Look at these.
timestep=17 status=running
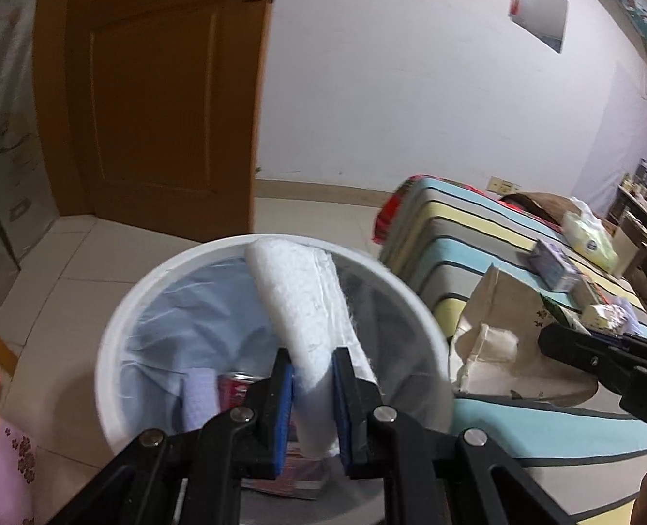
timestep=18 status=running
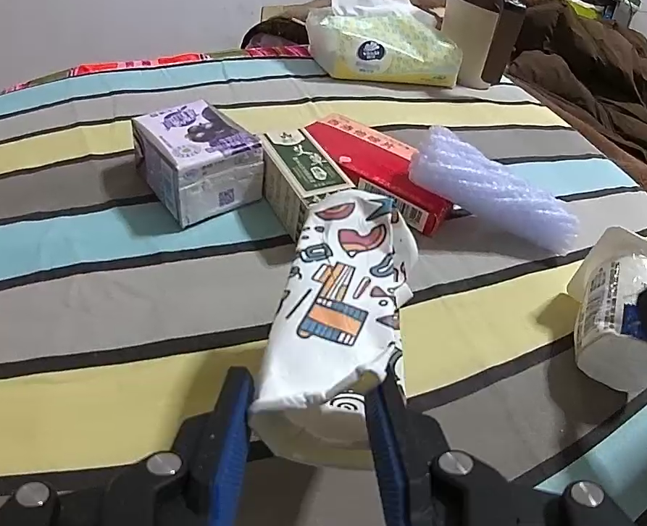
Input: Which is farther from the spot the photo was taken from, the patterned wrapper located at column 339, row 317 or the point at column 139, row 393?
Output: The point at column 139, row 393
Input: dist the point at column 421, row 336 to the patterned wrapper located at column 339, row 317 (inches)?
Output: 3.5in
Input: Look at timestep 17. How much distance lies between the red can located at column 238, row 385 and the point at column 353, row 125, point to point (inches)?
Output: 46.4in
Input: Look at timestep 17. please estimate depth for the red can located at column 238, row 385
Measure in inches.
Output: 9.6in
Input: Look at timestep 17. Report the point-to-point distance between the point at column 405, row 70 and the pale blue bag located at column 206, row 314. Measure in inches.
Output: 48.2in
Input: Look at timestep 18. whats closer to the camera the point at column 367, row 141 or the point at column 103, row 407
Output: The point at column 103, row 407
